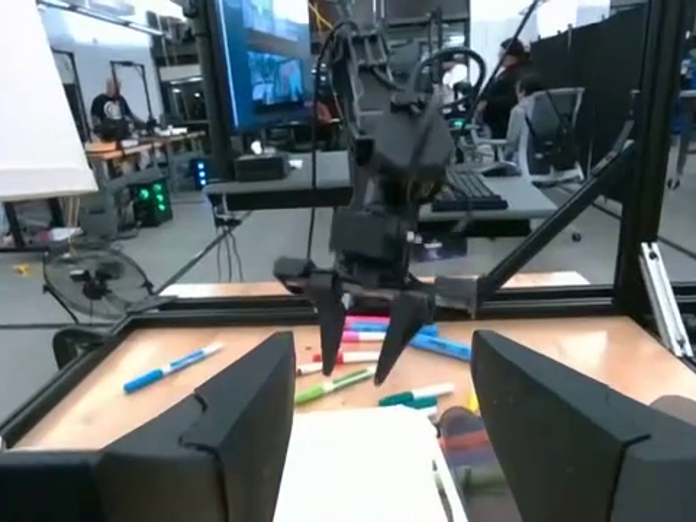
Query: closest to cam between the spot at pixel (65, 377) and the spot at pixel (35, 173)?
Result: the spot at pixel (35, 173)
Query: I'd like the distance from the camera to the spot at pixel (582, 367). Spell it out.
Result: fifty-four centimetres
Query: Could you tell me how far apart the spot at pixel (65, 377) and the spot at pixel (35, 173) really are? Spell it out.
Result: thirty-nine centimetres
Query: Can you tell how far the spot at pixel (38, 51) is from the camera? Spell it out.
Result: twenty-nine centimetres
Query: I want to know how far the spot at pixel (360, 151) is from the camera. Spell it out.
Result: forty-three centimetres
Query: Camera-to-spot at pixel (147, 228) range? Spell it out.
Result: four hundred seventy-eight centimetres
